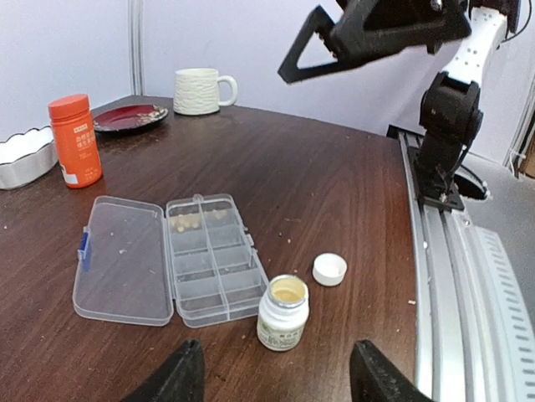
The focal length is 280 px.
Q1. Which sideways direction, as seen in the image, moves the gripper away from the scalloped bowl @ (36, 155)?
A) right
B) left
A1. A)

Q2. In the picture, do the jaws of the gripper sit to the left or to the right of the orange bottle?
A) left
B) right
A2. B)

